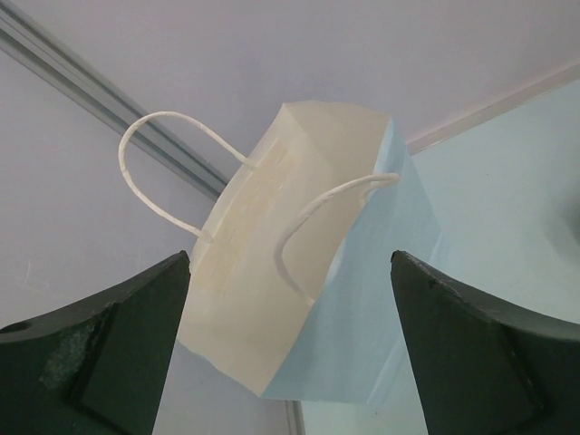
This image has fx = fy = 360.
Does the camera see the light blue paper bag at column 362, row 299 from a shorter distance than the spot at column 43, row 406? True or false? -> False
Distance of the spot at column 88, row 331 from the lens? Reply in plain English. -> 77mm from the camera.
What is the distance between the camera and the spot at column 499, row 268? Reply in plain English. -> Depth: 411mm.
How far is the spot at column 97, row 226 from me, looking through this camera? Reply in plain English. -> About 350mm.
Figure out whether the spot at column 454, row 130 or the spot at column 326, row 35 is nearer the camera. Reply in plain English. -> That's the spot at column 326, row 35.
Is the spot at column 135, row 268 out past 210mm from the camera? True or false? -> True
